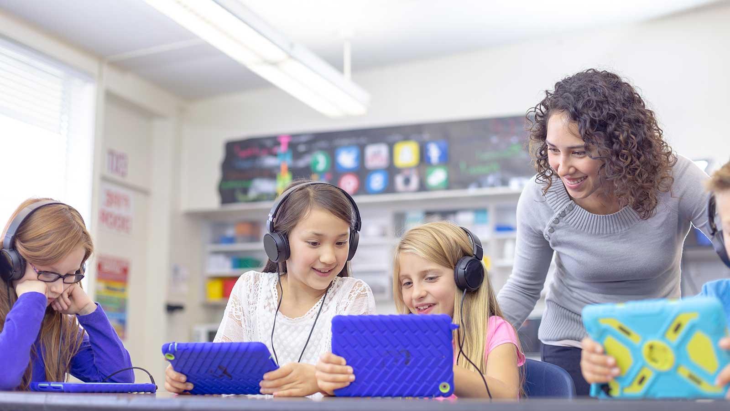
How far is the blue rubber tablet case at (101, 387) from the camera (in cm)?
134.9
